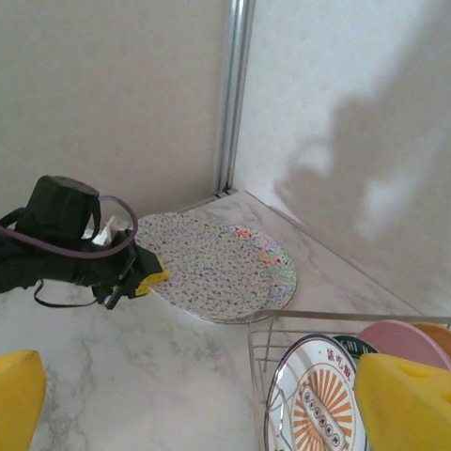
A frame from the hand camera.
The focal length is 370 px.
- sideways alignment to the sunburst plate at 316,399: right: 12.7 centimetres
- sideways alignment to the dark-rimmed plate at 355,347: right: 16.6 centimetres
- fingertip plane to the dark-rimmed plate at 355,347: 23.8 centimetres
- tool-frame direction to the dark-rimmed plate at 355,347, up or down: down
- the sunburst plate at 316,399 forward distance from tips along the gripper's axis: 22.0 centimetres
